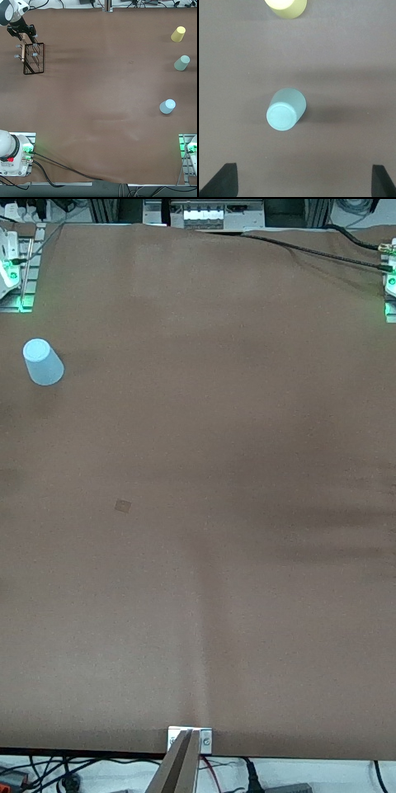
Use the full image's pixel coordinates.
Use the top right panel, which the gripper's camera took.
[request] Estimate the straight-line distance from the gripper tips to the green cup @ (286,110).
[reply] That's about 25.8 cm.
